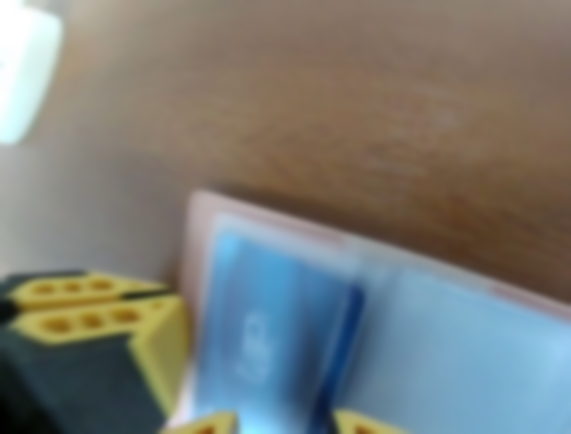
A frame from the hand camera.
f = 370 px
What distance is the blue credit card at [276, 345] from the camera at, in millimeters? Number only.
116
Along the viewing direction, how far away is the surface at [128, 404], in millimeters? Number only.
90
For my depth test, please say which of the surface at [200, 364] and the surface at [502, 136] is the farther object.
surface at [200, 364]
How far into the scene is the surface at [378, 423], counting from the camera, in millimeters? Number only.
75
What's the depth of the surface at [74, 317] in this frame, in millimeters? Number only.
90
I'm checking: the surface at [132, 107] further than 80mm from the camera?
Yes
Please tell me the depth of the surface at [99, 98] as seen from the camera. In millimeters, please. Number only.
174
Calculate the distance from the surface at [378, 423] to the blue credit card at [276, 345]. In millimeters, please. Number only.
49
